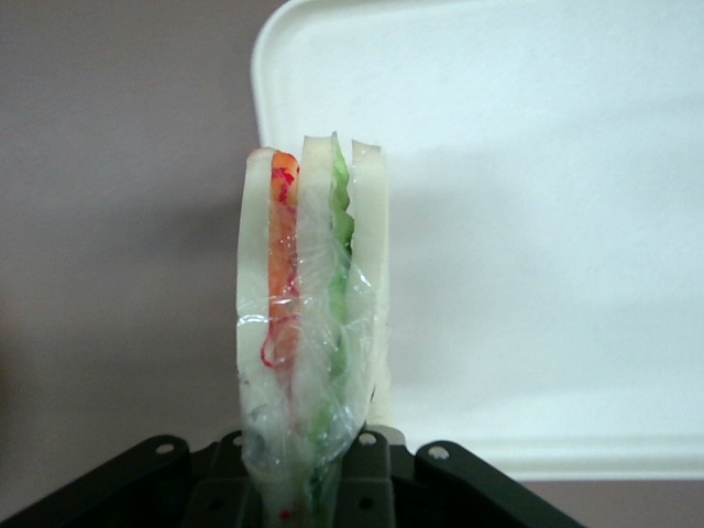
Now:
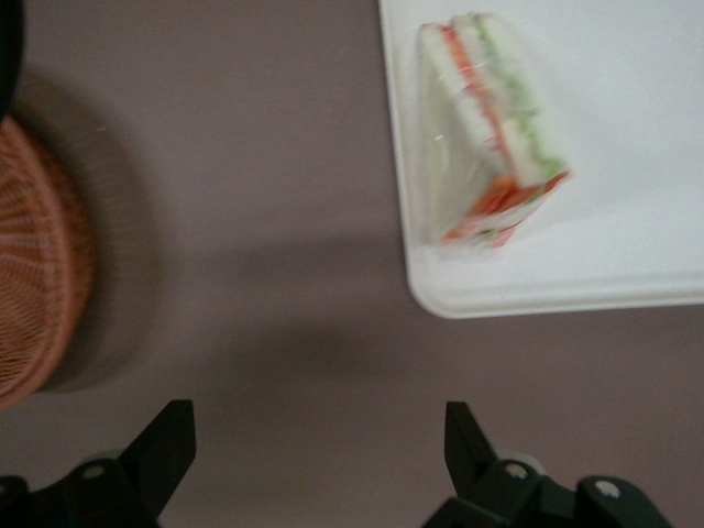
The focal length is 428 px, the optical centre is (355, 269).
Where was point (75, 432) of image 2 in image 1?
out of view
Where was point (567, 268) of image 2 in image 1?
[491, 428]
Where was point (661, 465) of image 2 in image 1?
out of view
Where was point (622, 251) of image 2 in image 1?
[553, 412]
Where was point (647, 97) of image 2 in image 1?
[584, 244]
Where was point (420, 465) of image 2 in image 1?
out of view
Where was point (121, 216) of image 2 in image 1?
out of view
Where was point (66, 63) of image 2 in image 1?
out of view
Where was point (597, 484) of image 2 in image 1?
on the gripper
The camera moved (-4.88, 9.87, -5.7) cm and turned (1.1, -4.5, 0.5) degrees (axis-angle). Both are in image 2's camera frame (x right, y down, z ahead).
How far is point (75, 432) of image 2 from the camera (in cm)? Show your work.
Match in image 1: out of view, so can't triangulate
Depth ≈ 42.3 cm
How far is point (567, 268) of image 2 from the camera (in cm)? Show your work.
Match in image 1: (491, 428)
Lens distortion: small
Without the rotation = (491, 428) rotated by (-1.1, 4.5, -0.5) degrees = (532, 441)
Parallax in y = 441 - 268 = 173 px
Pixels from centre = 441 - 269 = 172 px
Depth = (focal length · move down - pixels from centre · move ahead) / parallax = (428 · 9.87 - 172 · (-5.7)) / 173 = (4224.36 - (-980.4)) / 173 = 5204.76 / 173 = 30.1 cm
